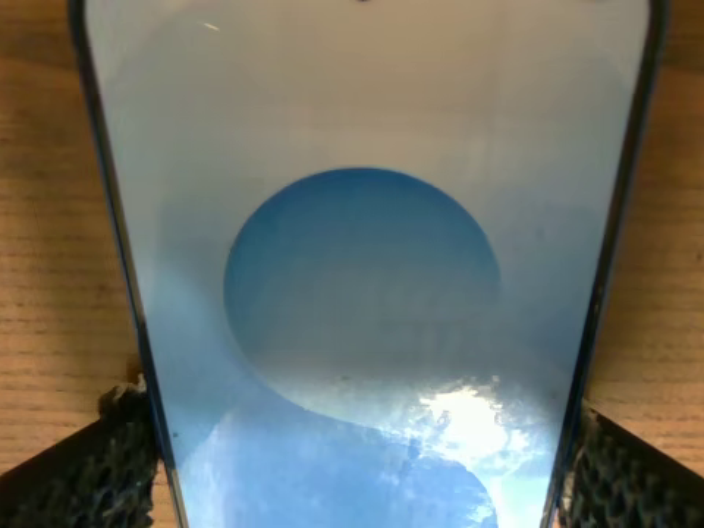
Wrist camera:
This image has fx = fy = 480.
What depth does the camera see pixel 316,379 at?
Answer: Around 7.8 cm
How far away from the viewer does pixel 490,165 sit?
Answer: Around 6.4 cm
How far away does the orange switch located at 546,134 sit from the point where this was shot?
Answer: Not in view
